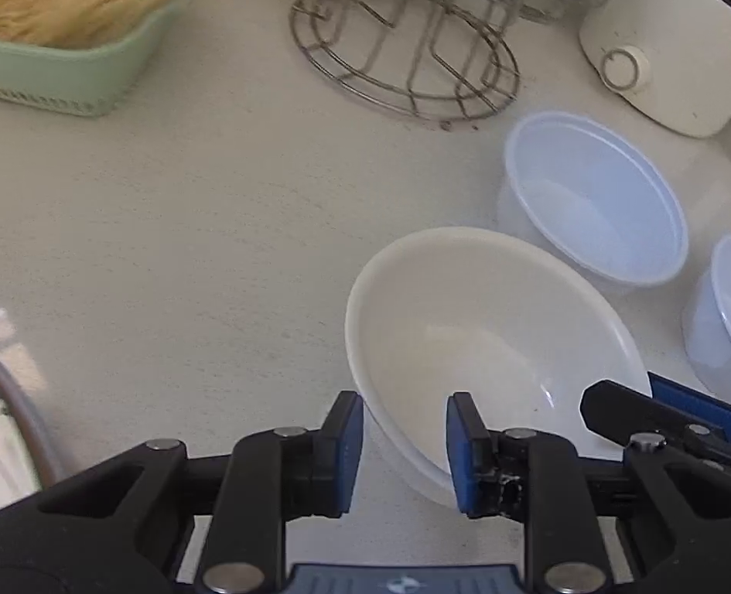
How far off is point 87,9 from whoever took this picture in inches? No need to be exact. 9 inches
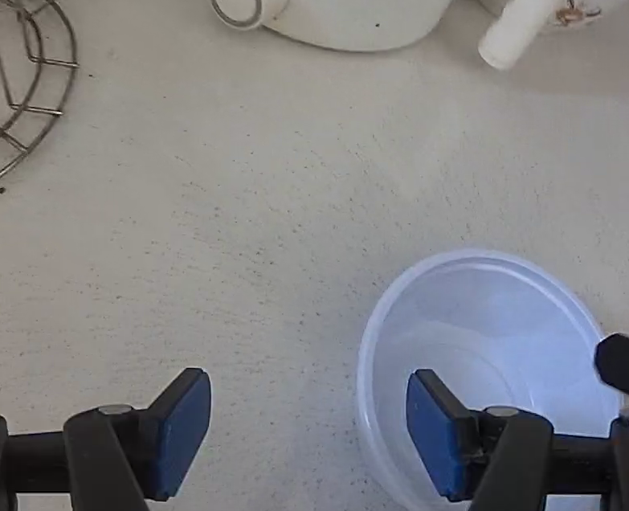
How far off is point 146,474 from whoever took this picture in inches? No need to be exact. 4 inches
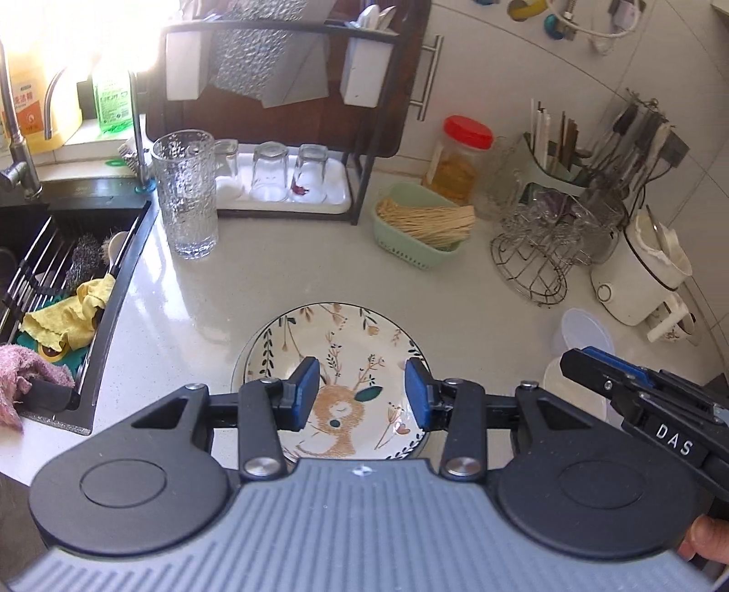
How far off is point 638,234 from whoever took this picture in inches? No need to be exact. 18 inches
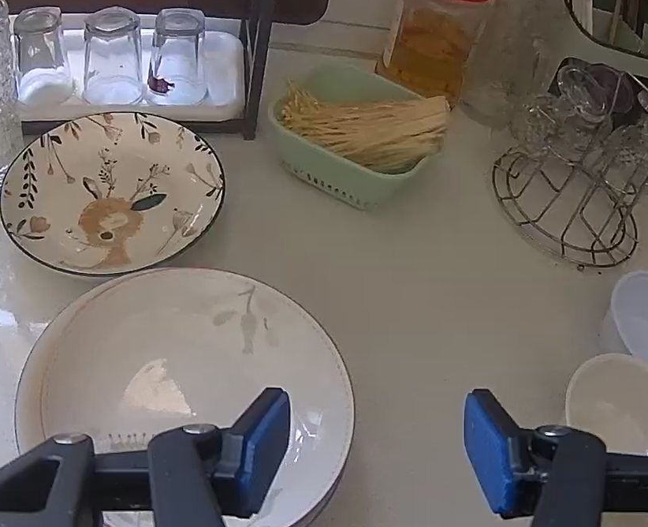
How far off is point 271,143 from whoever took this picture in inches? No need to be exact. 21 inches
